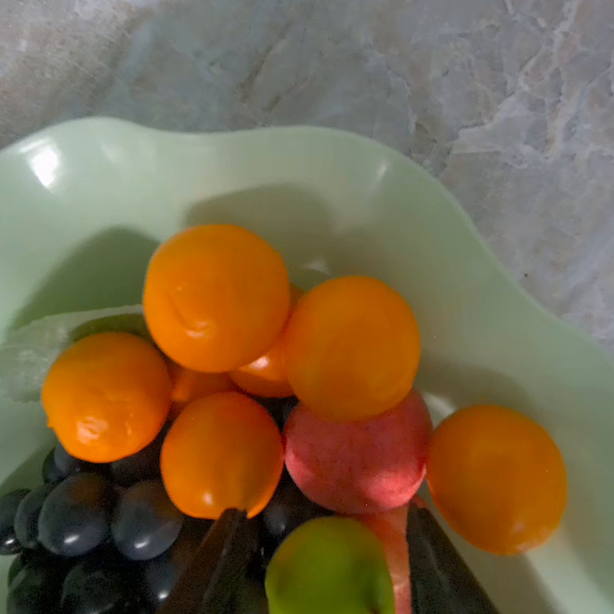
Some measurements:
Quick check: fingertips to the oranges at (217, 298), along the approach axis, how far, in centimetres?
1.2cm.
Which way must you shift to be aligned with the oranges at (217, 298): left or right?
Left.
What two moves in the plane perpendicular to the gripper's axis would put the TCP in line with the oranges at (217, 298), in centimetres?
2.0cm to the left; 5.1cm up.
